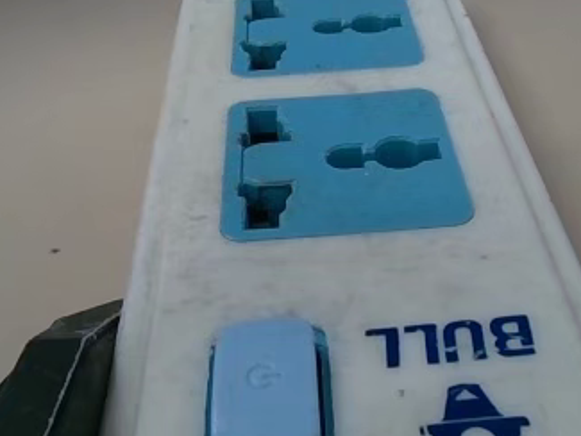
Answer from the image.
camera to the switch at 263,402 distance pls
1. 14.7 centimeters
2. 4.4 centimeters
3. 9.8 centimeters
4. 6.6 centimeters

4

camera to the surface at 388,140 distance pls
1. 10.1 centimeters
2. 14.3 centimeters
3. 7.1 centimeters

1

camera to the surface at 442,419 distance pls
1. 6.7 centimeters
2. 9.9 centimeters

1

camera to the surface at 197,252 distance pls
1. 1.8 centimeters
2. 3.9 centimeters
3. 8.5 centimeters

3

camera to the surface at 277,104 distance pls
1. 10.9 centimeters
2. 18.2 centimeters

1

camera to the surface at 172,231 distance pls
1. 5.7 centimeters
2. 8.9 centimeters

2

